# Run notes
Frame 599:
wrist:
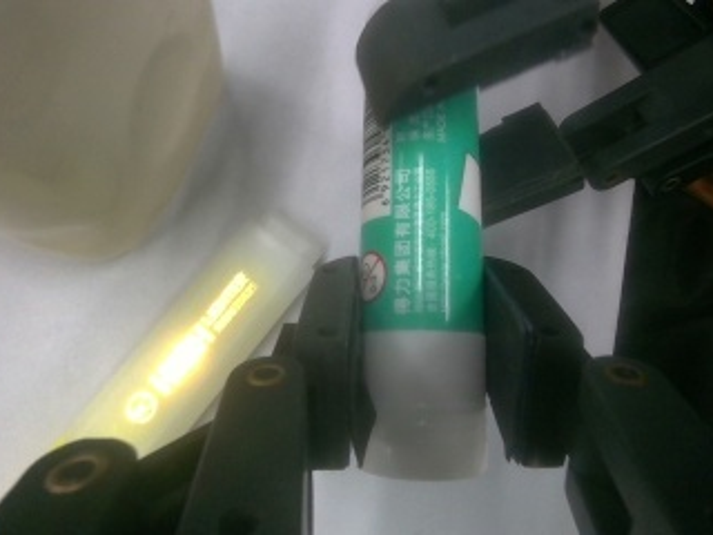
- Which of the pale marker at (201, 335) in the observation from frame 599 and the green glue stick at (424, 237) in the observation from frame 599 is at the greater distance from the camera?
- the pale marker
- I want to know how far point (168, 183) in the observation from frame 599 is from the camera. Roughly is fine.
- 14 centimetres
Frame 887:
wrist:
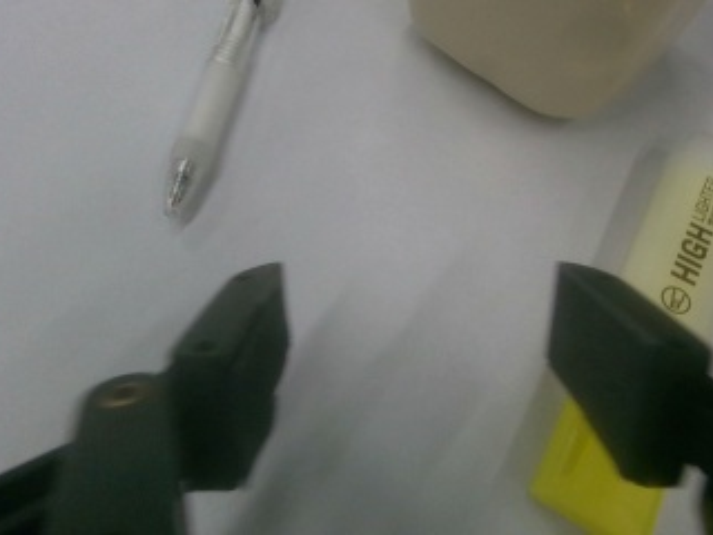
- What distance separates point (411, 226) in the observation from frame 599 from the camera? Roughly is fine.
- 8 centimetres
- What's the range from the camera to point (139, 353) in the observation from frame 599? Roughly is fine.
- 13 centimetres
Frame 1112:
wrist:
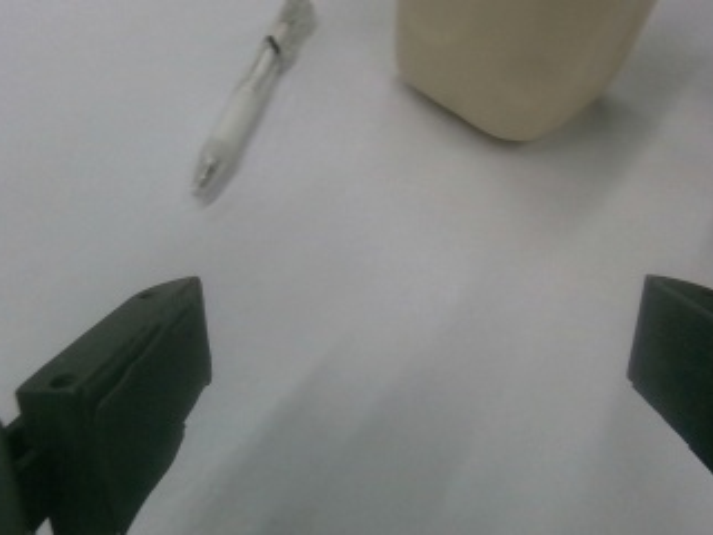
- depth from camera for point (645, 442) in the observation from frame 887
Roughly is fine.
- 7 centimetres
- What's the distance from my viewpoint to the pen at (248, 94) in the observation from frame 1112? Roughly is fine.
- 20 centimetres
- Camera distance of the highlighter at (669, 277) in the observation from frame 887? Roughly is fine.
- 12 centimetres
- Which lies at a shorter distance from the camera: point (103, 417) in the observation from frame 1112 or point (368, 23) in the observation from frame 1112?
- point (103, 417) in the observation from frame 1112
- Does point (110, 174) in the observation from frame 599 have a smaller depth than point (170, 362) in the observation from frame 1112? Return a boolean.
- false
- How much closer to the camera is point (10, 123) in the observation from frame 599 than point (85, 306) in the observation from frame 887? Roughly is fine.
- 5 centimetres
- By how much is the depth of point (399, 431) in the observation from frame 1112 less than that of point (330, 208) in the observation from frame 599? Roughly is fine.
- 3 centimetres
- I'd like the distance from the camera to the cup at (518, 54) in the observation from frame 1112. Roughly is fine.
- 16 centimetres
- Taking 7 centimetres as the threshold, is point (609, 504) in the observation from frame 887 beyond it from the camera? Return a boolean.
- true
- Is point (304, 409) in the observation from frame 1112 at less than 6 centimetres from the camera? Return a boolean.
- false
